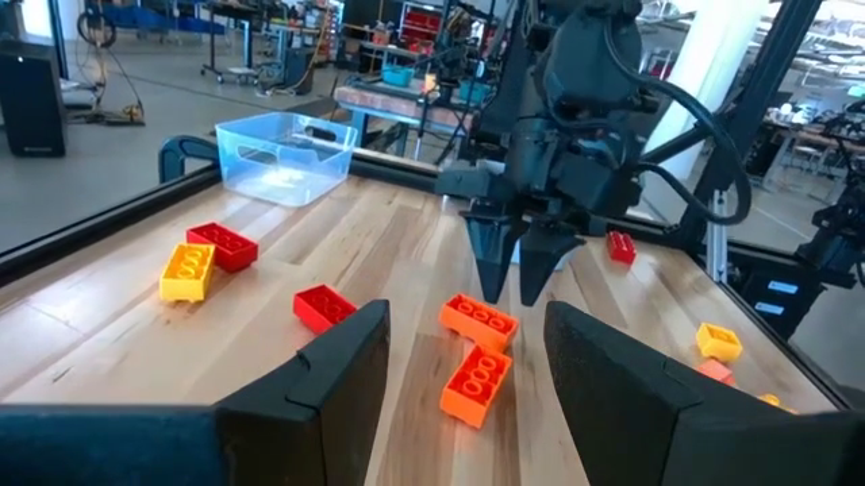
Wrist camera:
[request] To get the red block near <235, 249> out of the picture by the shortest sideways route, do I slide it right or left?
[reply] Left
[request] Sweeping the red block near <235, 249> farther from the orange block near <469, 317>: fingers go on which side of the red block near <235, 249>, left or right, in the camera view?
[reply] Right
